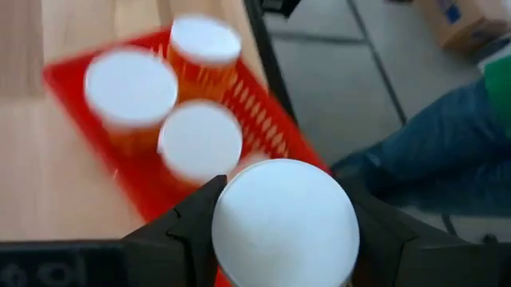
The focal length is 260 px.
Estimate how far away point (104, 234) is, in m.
0.17
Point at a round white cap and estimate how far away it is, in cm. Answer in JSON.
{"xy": [286, 237], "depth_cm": 7.5}
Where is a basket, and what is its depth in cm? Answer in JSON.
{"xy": [272, 136], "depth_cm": 18.8}
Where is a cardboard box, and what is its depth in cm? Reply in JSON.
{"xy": [469, 22], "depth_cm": 218.2}
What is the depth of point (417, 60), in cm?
216.4
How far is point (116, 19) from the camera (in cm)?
22.2
